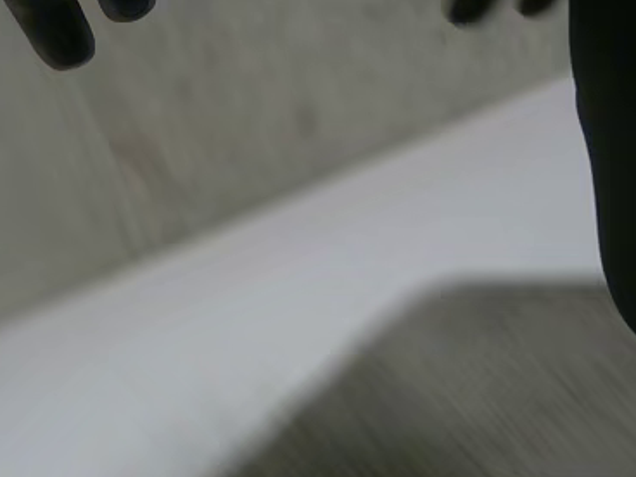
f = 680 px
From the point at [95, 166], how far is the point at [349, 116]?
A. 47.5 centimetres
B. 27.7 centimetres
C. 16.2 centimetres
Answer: B. 27.7 centimetres
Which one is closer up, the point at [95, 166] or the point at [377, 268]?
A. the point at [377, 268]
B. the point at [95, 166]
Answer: A. the point at [377, 268]
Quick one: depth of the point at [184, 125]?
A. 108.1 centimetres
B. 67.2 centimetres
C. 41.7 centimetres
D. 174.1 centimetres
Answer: B. 67.2 centimetres
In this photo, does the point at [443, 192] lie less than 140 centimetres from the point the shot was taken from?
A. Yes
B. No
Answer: A. Yes
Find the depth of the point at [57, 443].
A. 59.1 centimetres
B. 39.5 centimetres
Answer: B. 39.5 centimetres
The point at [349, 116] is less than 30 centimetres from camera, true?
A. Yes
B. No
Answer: B. No
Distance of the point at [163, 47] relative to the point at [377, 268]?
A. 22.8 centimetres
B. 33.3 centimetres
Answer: B. 33.3 centimetres
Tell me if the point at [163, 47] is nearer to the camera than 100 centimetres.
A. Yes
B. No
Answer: A. Yes
